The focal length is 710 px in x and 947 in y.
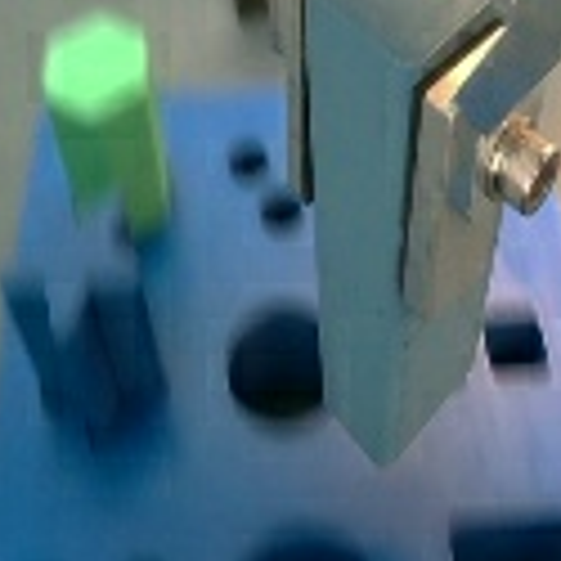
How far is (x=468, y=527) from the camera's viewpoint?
0.757 feet

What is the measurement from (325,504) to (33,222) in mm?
154

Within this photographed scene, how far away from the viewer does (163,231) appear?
29.7 cm

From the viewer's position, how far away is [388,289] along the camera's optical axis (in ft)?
0.49

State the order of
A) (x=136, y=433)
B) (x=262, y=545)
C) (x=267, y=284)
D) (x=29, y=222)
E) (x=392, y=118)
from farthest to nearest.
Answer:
1. (x=29, y=222)
2. (x=267, y=284)
3. (x=136, y=433)
4. (x=262, y=545)
5. (x=392, y=118)

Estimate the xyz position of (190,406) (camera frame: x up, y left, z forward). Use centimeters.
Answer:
(-3.4, 3.2, 25.5)

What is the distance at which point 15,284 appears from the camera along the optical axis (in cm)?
22.1

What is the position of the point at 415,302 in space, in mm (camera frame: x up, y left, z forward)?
(-4, -28, 144)

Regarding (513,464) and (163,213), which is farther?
(163,213)

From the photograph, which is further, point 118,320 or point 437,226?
point 118,320

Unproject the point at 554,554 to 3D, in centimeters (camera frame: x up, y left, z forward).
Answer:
(-7.4, -9.9, 24.2)

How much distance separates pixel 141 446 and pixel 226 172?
4.10 inches

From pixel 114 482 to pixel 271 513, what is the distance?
55 mm

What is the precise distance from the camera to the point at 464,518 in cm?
23.0

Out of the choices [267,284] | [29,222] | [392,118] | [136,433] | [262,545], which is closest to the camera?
[392,118]

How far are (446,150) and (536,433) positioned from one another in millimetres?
156

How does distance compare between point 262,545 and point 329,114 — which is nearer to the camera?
point 329,114

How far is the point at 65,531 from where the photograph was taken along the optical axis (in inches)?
9.21

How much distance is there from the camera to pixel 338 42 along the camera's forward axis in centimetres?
12.3

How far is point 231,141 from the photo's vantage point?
321 mm

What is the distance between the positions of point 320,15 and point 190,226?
0.18m

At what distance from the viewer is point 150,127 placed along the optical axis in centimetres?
27.4

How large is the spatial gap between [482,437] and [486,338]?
0.142 ft
